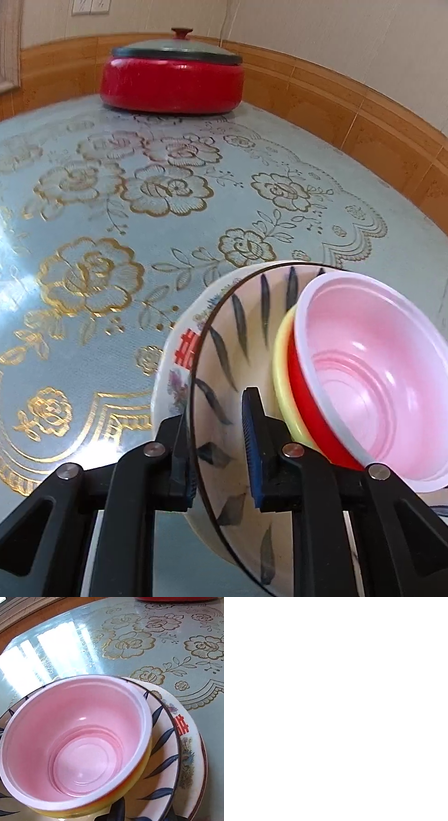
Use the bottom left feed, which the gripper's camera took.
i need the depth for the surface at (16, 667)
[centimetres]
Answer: ~51.6 cm
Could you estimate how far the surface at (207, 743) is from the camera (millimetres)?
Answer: ~190 mm
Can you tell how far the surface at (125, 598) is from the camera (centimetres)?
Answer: ~68.8 cm
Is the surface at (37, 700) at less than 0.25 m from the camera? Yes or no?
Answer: Yes
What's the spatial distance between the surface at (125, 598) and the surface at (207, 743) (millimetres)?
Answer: ~710 mm
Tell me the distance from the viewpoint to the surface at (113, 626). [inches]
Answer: ~18.9 in
